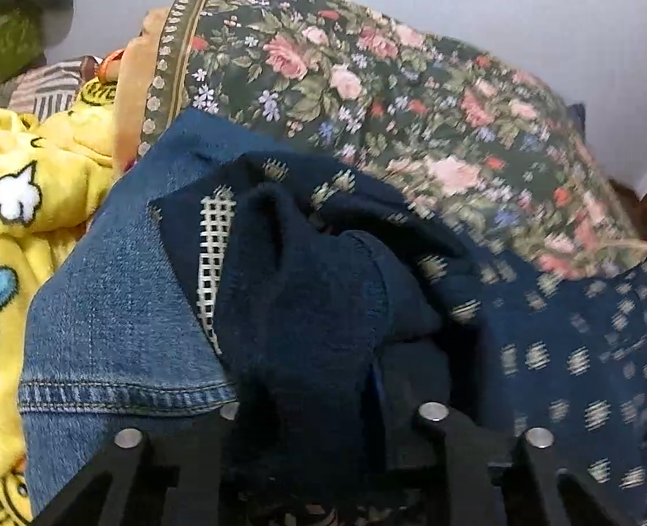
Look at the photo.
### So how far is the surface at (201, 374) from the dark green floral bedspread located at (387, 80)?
Around 37.4 cm

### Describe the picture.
A black gripper is in front of a pile of blue cloth, some plain and some patterned, with a flowery fabric behind it and a yellow fabric with cartoon-like designs to the left.

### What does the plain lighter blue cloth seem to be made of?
Denim

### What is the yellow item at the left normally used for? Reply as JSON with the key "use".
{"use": "It looks like a soft blanket or garment, normally used for keeping warm"}

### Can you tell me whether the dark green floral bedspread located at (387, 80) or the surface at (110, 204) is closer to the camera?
The surface at (110, 204)

